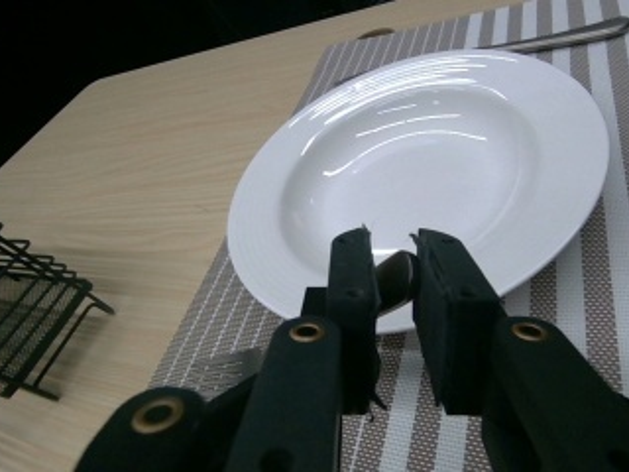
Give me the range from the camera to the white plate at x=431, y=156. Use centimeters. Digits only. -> 26.9
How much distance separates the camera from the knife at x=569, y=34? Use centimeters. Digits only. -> 28.6
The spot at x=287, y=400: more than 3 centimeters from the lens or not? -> Yes
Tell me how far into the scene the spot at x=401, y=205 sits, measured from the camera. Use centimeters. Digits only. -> 25.5
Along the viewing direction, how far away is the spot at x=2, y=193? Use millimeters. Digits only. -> 581
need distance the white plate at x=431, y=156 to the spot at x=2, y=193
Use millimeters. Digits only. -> 565
